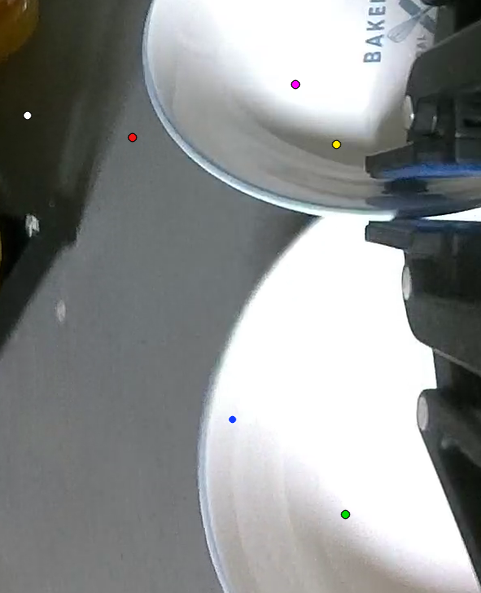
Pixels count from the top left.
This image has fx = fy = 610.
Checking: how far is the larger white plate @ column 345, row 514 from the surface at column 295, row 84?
Straight line: 148mm.
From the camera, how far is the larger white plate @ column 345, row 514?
Close to 207mm.
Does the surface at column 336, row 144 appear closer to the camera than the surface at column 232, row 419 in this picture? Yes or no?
yes
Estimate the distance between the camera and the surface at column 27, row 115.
Roughly 332mm.
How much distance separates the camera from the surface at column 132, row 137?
About 306mm.
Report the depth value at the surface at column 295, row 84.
Somewhere near 182mm.
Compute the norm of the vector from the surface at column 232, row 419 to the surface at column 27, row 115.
227mm or so.
